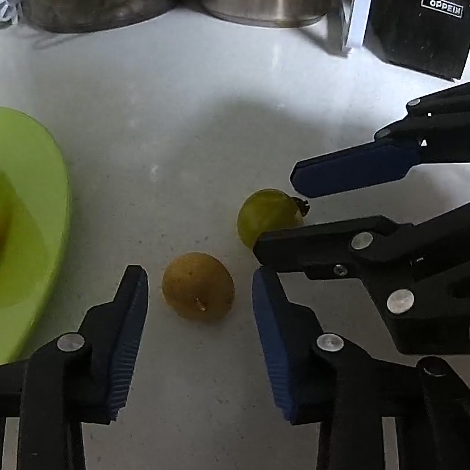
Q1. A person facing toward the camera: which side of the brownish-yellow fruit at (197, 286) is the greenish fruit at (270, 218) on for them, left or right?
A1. Left.

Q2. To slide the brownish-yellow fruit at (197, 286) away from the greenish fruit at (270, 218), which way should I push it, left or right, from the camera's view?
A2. Left.

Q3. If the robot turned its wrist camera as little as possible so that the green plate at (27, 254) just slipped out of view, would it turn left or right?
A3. Right.

